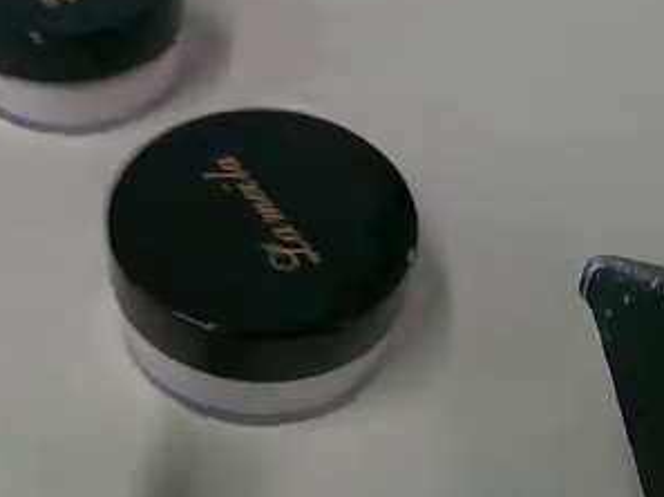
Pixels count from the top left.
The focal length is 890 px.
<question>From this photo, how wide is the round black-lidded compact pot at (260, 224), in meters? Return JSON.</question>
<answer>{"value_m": 0.05}</answer>
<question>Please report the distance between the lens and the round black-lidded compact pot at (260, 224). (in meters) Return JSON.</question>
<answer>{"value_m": 0.15}</answer>
